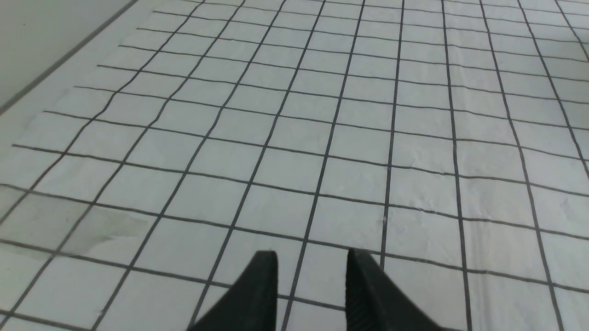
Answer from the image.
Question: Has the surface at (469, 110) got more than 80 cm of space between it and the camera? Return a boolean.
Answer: false

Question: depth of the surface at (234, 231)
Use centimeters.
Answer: 26.8 cm

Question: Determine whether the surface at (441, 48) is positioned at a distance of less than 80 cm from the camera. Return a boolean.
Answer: true

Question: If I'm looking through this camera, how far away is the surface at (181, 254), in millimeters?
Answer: 254 mm

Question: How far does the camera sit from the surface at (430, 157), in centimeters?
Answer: 32.2 cm

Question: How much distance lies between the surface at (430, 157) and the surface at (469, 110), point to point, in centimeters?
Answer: 8.0 cm

